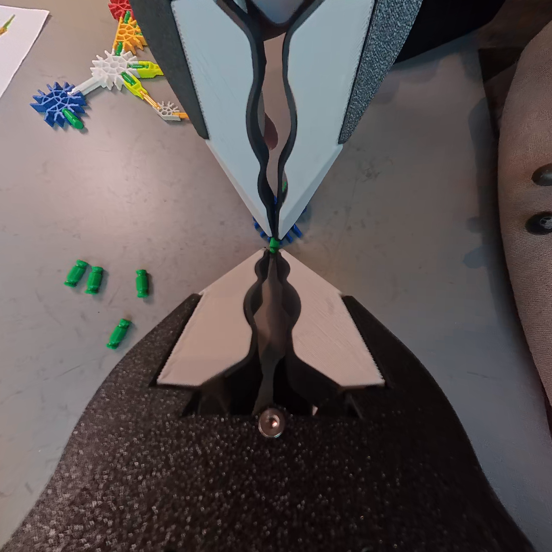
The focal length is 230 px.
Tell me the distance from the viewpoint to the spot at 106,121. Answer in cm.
about 18.2 centimeters
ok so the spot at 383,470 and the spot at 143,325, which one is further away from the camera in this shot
the spot at 143,325
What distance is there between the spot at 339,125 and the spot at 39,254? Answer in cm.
about 19.9 centimeters
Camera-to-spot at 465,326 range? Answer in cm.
about 14.7 centimeters
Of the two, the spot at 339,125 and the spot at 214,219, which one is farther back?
the spot at 214,219
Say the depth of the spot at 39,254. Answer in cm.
about 15.4 centimeters
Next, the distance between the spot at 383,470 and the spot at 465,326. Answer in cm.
about 14.2 centimeters
